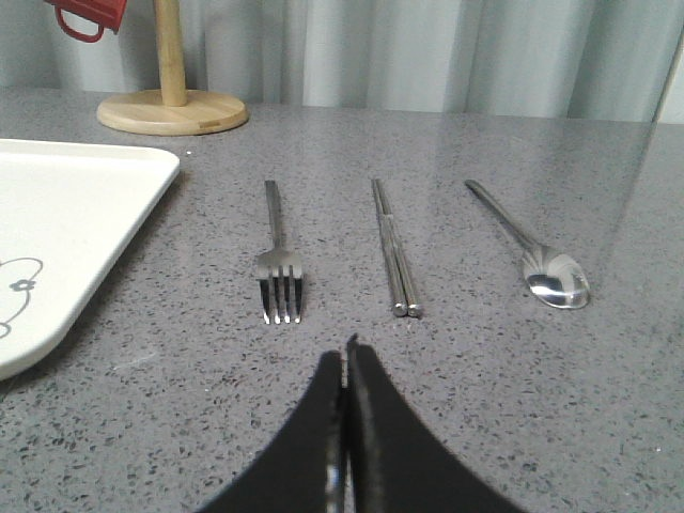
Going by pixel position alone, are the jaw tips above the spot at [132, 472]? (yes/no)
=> yes
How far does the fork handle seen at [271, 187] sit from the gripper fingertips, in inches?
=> ~11.7 inches
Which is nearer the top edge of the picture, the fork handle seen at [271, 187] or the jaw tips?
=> the fork handle seen at [271, 187]
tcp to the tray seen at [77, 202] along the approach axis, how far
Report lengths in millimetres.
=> ~242 millimetres
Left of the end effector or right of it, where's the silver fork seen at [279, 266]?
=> left
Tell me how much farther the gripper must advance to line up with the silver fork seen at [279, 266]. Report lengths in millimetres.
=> ~168 millimetres
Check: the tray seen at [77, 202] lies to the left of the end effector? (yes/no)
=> yes
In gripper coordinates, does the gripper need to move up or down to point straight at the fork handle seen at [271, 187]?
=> down
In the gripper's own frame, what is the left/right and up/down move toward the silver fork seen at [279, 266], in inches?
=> left: 1.4 inches and down: 1.6 inches
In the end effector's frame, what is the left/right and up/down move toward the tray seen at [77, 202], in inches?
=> left: 7.1 inches and down: 1.1 inches
